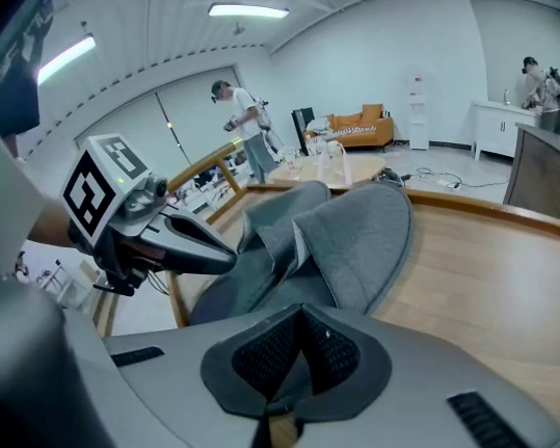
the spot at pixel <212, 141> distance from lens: 3.01 m
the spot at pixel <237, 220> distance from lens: 0.35 m
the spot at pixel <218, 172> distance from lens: 3.08 m
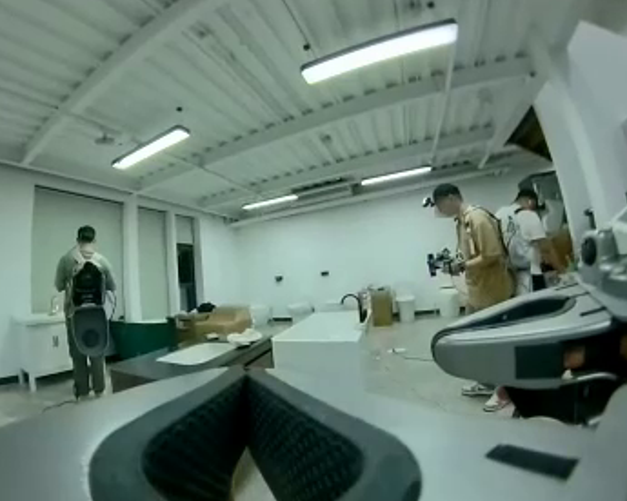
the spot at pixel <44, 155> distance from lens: 2.23 m
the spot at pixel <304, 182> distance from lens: 4.70 m
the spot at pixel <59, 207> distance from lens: 2.62 m
